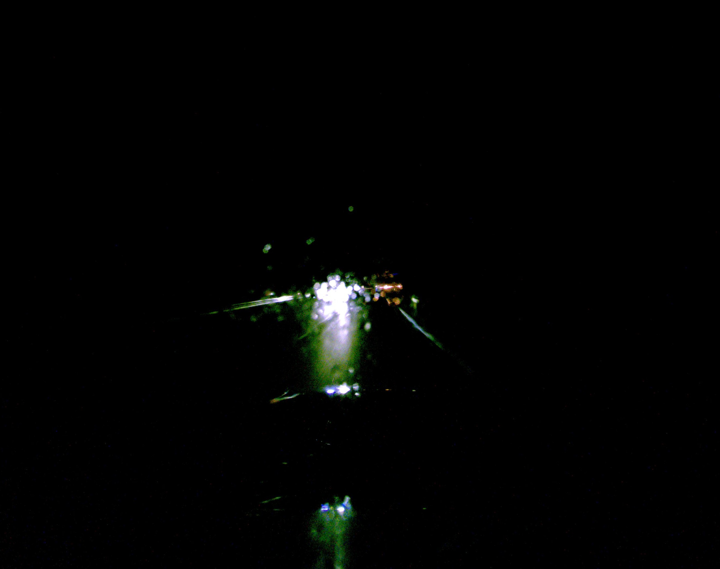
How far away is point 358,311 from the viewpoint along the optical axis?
16022 mm

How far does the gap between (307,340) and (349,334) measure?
1.47m

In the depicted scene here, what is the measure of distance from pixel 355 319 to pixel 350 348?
537 centimetres

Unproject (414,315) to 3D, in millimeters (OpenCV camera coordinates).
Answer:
(2184, 1439, 11967)

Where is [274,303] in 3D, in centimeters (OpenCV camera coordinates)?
(-576, 129, 1703)

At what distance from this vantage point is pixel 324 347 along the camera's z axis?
266 inches

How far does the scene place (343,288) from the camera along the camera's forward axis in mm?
26333

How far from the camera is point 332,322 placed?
427 inches

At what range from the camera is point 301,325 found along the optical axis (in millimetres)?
10342

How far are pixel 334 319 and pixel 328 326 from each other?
208 centimetres

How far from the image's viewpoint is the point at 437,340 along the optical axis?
727cm

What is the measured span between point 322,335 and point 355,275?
2489 inches

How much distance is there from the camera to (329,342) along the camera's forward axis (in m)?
7.21

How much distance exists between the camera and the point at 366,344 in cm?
699

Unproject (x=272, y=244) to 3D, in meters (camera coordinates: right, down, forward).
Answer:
(-5.79, -2.40, 16.94)

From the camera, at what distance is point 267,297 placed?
17005mm
